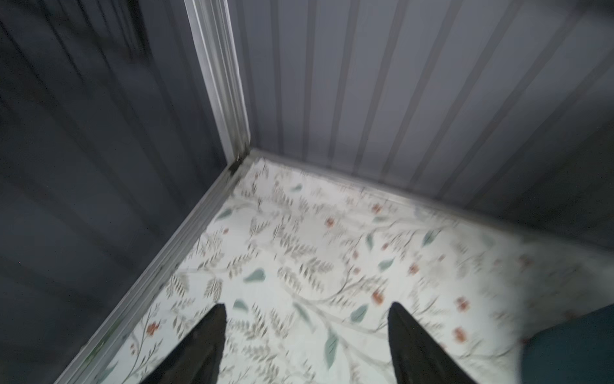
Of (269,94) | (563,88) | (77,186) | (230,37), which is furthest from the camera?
(269,94)

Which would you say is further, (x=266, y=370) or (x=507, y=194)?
(x=507, y=194)

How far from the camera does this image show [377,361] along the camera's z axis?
26.2 cm

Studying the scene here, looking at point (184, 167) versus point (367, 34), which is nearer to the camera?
point (367, 34)

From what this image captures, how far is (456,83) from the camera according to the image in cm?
29.9

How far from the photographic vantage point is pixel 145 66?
0.905 ft

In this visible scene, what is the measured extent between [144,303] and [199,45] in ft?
1.179

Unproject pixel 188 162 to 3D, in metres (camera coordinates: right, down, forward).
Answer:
(-0.212, -0.049, 0.392)

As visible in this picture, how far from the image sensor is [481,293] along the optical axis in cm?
31.6

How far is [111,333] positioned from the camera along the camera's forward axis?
0.272 metres

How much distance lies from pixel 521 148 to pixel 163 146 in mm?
537

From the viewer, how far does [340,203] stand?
0.401 metres

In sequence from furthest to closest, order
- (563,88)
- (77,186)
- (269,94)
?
1. (269,94)
2. (563,88)
3. (77,186)

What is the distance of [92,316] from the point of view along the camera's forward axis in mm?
293

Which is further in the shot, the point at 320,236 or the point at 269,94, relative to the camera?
the point at 269,94

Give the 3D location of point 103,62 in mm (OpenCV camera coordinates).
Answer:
(-218, -130, 233)

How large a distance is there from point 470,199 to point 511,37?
255 mm

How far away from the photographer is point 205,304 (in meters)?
0.290

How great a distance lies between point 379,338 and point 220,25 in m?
0.477

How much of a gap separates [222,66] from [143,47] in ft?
0.424

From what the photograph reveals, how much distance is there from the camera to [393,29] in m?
0.290

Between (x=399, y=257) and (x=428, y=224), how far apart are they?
89 millimetres

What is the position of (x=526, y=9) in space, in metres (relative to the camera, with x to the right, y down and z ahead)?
(0.233, -0.181, 0.234)
